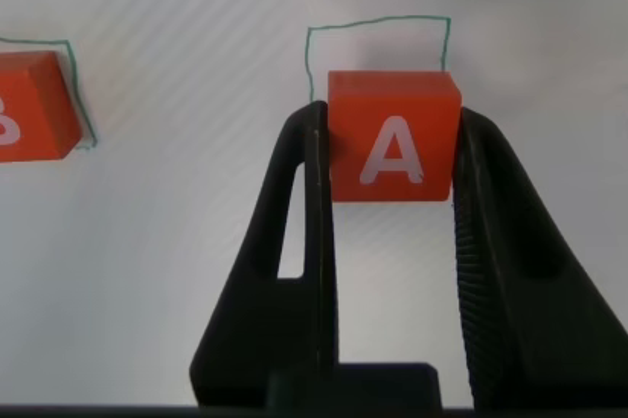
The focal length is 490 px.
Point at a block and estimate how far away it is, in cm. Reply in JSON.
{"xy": [395, 107], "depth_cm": 11.1}
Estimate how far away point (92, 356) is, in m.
0.211
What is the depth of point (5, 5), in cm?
13.8
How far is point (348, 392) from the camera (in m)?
0.060
